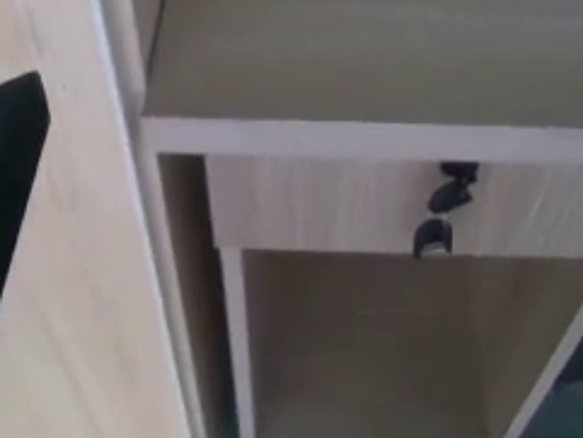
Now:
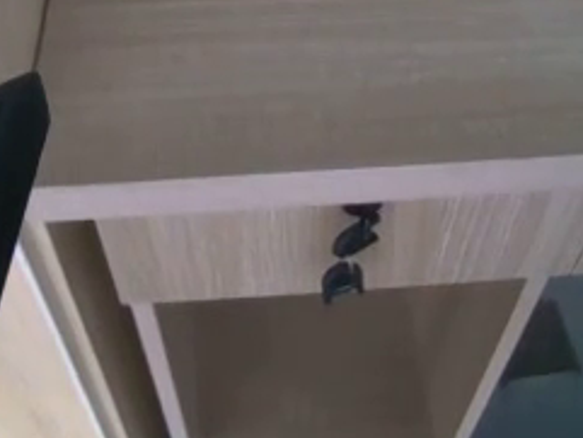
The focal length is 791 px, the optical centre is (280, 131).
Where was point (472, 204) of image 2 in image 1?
[565, 175]
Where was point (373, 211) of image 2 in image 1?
[470, 171]
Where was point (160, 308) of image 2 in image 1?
[248, 255]
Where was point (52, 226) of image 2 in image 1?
[163, 157]
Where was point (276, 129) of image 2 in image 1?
[385, 83]
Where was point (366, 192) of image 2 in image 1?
[466, 149]
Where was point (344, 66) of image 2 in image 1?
[452, 32]
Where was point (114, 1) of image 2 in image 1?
out of view
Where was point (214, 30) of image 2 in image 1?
out of view
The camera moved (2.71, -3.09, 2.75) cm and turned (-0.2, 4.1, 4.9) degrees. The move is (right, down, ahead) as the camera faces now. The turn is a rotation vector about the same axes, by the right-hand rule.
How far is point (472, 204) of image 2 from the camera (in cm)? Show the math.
Same point in image 1: (565, 175)
Lens distortion: small
With the camera's turn undone = (565, 175) rotated by (0.2, -4.1, -4.9) degrees = (505, 150)
Parallax in y = 150 - 204 = -54 px
Pixels from centre = 150 - 131 = 19 px
Depth = (focal length × move down - pixels from centre × move ahead) / parallax = (791 × (-3.09) - 19 × 2.75) / (-54) = (-2444.19 - 52.25) / (-54) = -2496.44 / (-54) = 46.2 cm
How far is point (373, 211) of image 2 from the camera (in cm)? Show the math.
Same point in image 1: (470, 171)
Lens distortion: small
With the camera's turn undone = (470, 171) rotated by (0.2, -4.1, -4.9) degrees = (414, 154)
Parallax in y = 154 - 211 = -57 px
Pixels from centre = 154 - 131 = 23 px
Depth = (focal length × move down - pixels from centre × move ahead) / parallax = (791 × (-3.09) - 23 × 2.75) / (-57) = (-2444.19 - 63.25) / (-57) = -2507.44 / (-57) = 44.0 cm
